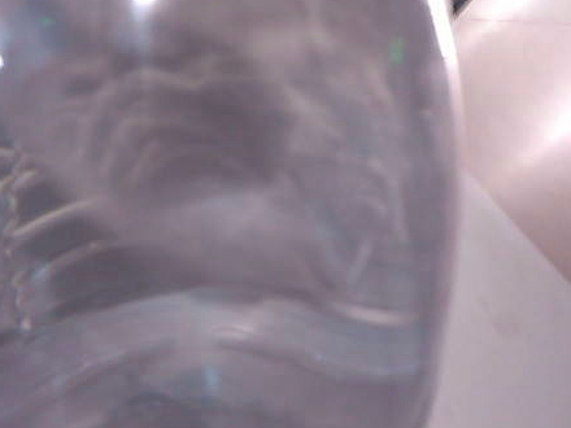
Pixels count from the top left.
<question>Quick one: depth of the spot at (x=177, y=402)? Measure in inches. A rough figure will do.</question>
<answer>Roughly 9 inches.</answer>
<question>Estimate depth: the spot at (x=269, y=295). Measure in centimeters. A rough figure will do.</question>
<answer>Looks like 27 centimeters.</answer>
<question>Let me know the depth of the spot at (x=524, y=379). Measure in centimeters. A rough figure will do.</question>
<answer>It's 32 centimeters away.</answer>
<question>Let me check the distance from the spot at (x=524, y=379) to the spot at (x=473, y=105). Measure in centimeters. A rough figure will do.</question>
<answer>Roughly 185 centimeters in a straight line.</answer>
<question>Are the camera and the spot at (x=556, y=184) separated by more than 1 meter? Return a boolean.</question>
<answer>True</answer>
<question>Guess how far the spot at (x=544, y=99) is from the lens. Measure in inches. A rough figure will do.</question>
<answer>Looks like 89 inches.</answer>
